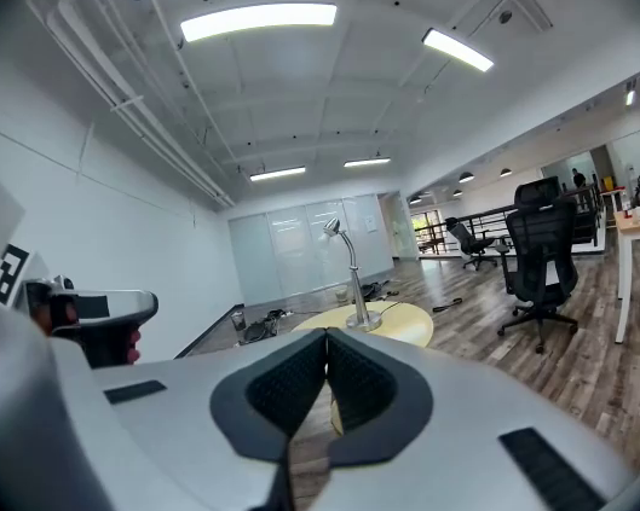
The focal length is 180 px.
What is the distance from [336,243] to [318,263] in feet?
2.576

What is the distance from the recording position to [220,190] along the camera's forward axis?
11.674ft

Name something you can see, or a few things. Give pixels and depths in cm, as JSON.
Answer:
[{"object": "lamp", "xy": [352, 273], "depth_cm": 74.2}]

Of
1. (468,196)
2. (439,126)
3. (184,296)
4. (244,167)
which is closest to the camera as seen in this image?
(184,296)

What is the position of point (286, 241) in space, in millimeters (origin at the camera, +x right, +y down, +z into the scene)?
(-939, -396, 4970)

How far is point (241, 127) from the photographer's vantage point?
10.055ft

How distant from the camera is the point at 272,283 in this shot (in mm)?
4915

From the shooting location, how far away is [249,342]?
229.3 centimetres

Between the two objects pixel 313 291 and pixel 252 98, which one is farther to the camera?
pixel 313 291

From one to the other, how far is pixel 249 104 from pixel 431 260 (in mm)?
5815

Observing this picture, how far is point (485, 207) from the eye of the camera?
15.208 ft

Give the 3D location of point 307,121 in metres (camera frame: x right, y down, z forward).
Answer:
(-0.280, -2.909, 3.343)

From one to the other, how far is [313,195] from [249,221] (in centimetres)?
198.0

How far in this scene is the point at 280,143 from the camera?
3838 millimetres

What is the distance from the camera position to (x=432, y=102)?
113.15 inches

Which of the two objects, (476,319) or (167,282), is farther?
(167,282)

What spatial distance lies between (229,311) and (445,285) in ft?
15.249

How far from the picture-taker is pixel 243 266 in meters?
4.816
